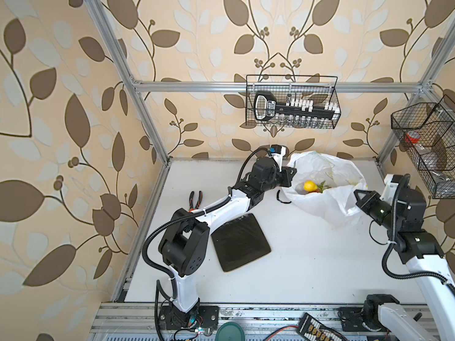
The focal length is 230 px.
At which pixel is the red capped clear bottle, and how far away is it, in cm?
(412, 136), 89.4 cm
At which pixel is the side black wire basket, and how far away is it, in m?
(454, 161), 0.748 m
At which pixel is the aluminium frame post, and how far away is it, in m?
(105, 24), 0.768 m
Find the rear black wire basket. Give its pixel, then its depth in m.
(316, 107), 0.837 m
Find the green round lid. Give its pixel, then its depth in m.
(230, 336), 0.631 m
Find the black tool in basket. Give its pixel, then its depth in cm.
(266, 108), 86.7 cm
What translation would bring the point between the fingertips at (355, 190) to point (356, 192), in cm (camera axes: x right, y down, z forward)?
-0.3, 0.6, -1.6
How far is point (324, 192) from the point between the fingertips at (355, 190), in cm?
12.4
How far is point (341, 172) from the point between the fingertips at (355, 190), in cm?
16.5
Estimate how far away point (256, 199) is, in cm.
66.6
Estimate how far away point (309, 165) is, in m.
0.91
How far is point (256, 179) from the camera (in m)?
0.69
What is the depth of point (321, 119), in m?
0.88
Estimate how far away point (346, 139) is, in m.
1.17
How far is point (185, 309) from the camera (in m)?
0.62
